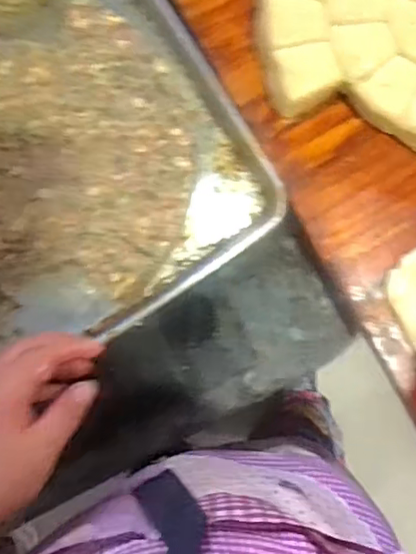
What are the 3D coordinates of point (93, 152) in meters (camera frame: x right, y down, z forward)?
(-0.098, -0.110, 0.549)

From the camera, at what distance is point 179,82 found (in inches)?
23.97

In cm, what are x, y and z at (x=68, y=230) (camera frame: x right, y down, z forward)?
(-12.0, -4.2, 55.6)

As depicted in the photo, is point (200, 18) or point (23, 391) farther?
point (200, 18)

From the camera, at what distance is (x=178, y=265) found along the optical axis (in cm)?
59.5

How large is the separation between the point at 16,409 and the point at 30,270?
0.191m

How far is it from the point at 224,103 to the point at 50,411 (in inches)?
12.26

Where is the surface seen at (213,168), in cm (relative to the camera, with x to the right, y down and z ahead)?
(0.8, -10.8, 60.1)

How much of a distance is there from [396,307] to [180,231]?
0.223 metres

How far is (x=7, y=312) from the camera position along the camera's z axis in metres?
0.599

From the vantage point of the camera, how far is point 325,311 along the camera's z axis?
0.623m

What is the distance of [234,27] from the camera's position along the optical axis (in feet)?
1.863

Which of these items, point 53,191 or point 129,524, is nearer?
point 129,524

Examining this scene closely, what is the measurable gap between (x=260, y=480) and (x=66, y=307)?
0.844ft

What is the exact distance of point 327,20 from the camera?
0.534m

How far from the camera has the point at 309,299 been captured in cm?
61.9

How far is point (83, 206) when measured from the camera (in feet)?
1.793

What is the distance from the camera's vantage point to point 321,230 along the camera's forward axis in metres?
0.559

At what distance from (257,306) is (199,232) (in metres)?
0.101

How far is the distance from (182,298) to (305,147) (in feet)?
0.623
